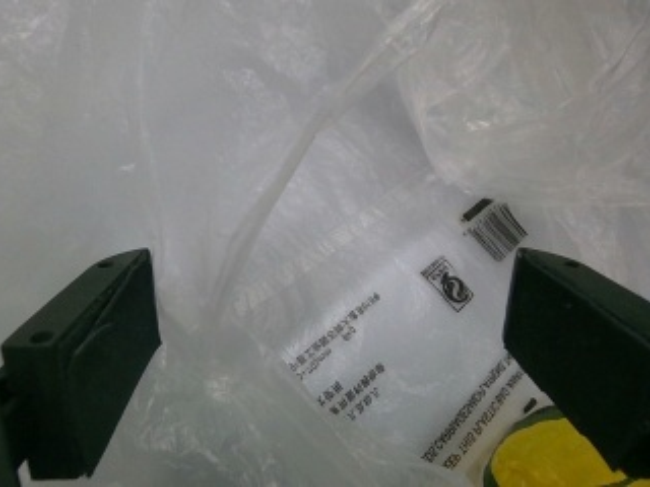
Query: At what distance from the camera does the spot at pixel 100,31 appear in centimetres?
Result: 19.6 cm.
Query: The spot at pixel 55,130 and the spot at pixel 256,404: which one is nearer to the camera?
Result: The spot at pixel 256,404.
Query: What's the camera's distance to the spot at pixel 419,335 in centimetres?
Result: 17.1 cm.
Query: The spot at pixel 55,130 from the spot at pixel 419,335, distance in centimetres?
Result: 16.3 cm.
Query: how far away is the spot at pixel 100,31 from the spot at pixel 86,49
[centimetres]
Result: 1.4 cm.
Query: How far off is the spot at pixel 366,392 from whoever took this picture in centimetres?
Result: 15.4 cm.
